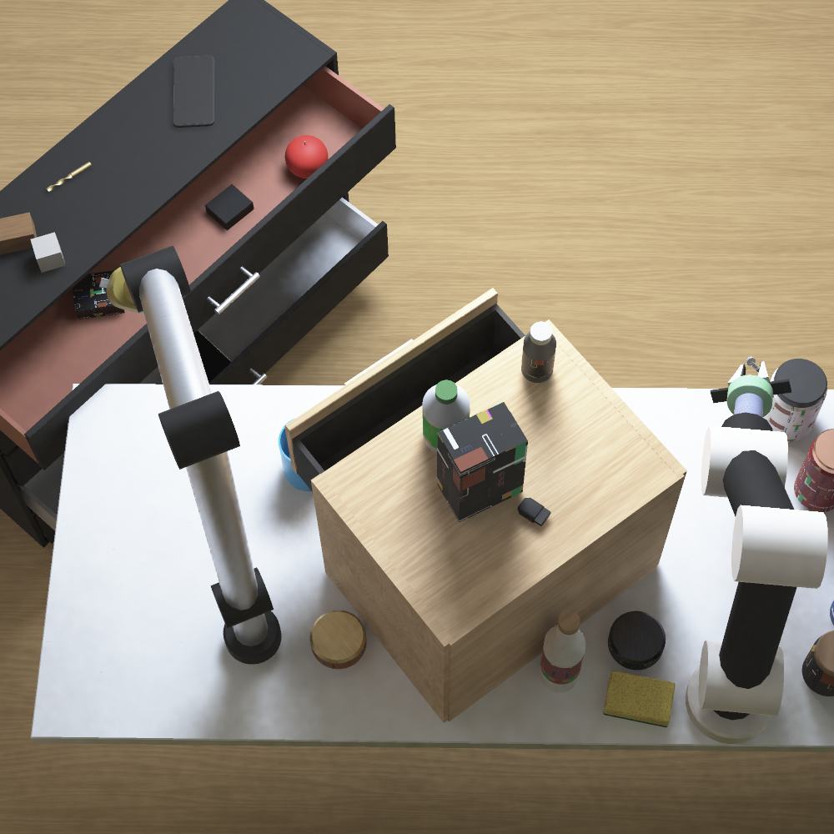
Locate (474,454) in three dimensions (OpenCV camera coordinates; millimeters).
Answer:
(74, 49, 2212)

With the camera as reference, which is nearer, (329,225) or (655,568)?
(655,568)

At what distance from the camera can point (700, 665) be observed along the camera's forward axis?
2514 mm

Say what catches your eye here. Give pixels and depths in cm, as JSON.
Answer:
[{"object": "bottle", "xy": [562, 654], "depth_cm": 245.4}, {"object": "plug", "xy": [533, 511], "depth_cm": 233.6}]

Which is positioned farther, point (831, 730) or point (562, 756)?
point (562, 756)

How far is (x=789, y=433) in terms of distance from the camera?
2741mm

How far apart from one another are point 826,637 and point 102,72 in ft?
7.291

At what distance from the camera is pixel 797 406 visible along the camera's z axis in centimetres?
266.7

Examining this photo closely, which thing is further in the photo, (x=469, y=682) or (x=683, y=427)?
(x=683, y=427)

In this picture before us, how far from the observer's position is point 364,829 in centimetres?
313.4

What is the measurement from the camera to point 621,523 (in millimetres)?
2351

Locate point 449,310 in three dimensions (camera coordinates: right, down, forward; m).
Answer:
(0.068, -0.224, 3.627)

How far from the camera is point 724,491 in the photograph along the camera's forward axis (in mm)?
2420

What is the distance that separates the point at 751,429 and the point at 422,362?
48.4cm

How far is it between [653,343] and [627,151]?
488 millimetres

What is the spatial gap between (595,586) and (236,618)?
0.524m

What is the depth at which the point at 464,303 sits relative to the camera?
3634 mm

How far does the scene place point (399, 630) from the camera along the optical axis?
8.041 feet
